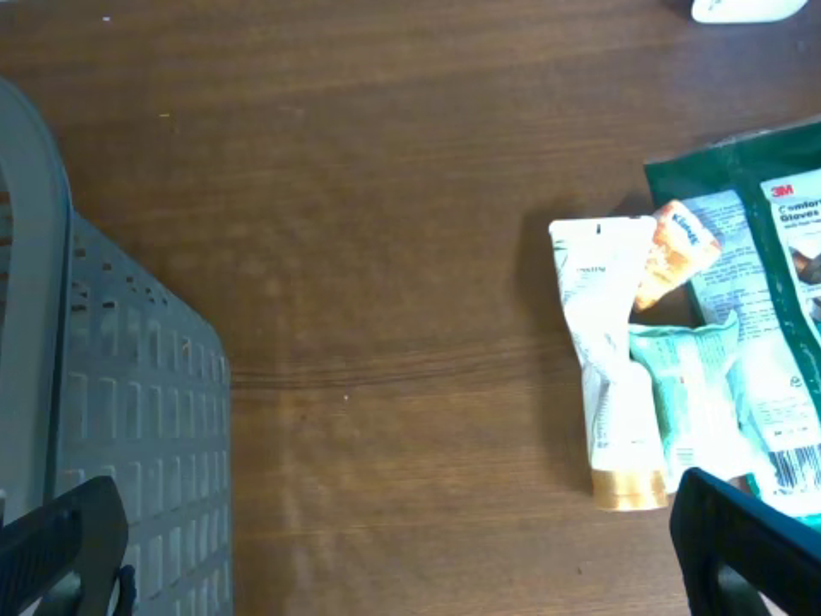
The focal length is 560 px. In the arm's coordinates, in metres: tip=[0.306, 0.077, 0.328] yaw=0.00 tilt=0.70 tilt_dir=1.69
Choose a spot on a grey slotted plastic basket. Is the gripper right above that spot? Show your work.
Grey slotted plastic basket: pixel (41, 373)
Going straight down, the gripper lands at: (444, 457)
Offset right in the picture ~ -0.113 m
Offset up in the picture ~ 0.029 m
Picture right, in the arm's axes = (cos(yaw), sin(yaw)) = (cos(0.00), sin(0.00)) = (1.000, 0.000)
Picture up, in the arm's axes = (-sin(yaw), cos(yaw)) = (0.000, 1.000)
Move = offset right * picture right + offset up * picture up = -0.113 * (1.000, 0.000) + 0.029 * (0.000, 1.000) = (-0.113, 0.029) m
Target = tip + move = (0.306, 0.077) + (-0.113, 0.029) = (0.193, 0.106) m
Length of the move = sqrt((-0.113)**2 + 0.029**2) = 0.117 m
Lined up (within 0.02 m)? 0.117 >= 0.02, so no
